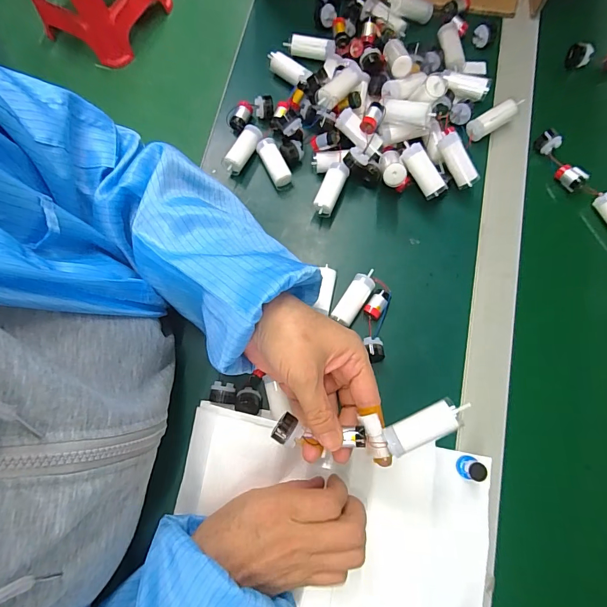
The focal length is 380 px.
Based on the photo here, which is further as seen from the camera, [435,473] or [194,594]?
[435,473]

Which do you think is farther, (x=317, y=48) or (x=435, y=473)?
(x=317, y=48)

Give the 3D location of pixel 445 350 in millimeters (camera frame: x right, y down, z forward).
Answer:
(133, 44, 356)

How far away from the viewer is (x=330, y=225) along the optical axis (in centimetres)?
39.0

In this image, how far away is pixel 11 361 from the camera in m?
0.182

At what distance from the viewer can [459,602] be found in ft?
0.990

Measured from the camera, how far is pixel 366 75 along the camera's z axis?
385 mm

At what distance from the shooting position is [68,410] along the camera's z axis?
0.203m

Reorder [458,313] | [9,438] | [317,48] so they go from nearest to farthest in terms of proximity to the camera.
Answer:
[9,438] → [458,313] → [317,48]

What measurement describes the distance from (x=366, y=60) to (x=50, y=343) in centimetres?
37.9

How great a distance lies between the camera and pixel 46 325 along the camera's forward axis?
0.710ft

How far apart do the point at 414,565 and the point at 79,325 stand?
0.309 metres

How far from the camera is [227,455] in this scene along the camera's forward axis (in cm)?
31.2

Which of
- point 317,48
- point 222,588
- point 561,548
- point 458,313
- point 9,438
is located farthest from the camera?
point 561,548

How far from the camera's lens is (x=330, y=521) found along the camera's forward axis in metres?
0.273

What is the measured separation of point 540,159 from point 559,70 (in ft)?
0.378

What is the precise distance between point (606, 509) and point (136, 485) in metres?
0.991

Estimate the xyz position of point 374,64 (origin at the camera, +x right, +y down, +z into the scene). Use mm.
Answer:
(71, -240, 381)

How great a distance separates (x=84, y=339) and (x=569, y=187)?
46.0cm

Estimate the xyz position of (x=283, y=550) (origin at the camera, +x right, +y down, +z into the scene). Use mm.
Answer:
(-14, 172, 264)

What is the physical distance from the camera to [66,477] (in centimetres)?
20.4

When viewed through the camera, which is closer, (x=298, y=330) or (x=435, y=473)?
(x=298, y=330)

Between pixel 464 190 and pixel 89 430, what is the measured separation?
1.232 ft
